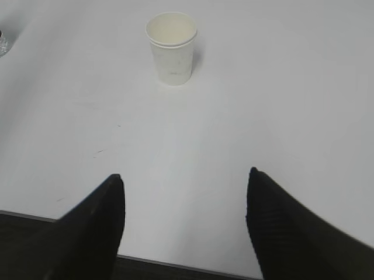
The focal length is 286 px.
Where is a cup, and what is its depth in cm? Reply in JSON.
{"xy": [170, 48], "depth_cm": 38.3}
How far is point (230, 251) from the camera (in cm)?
30.8
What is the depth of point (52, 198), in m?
0.345
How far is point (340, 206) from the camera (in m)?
0.335
